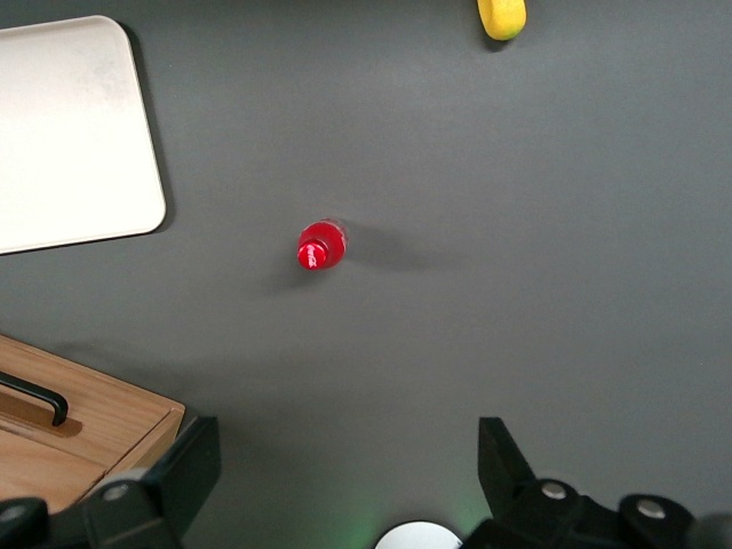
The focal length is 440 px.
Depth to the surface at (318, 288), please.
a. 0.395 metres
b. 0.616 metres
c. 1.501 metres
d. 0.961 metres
b.

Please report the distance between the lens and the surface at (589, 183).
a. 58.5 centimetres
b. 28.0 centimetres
a.

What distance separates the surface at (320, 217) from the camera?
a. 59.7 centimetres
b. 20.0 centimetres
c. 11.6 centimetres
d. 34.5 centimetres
a.

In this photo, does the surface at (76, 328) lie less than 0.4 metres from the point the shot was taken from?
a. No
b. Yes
a.

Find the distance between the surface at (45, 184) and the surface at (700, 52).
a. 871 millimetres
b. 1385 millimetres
a.

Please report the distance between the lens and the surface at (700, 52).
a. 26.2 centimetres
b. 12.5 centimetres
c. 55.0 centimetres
c.

